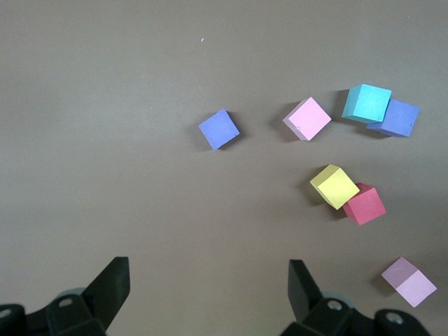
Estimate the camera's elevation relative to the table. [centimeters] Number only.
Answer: 60.0
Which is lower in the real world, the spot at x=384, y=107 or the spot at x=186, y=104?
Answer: spot at x=186, y=104
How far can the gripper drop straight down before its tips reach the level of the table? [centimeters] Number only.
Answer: 44.6
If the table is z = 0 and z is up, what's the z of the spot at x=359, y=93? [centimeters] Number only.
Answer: 6.0
